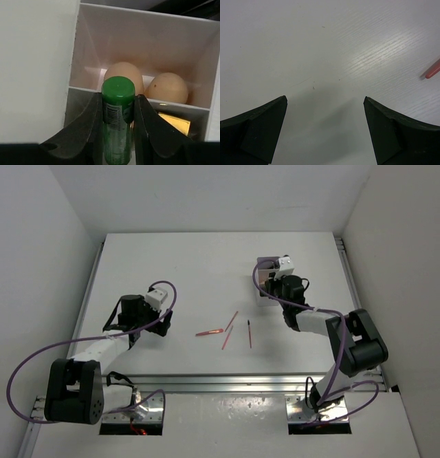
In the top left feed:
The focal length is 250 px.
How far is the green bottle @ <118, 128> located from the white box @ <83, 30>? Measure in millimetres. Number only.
76
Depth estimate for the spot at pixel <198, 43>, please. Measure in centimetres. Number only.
17.5
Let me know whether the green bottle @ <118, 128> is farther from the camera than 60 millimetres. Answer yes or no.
Yes
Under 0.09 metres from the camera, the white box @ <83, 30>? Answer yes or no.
No
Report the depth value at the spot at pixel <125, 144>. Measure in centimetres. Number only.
14.9
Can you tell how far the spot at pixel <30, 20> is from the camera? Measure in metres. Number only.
0.291
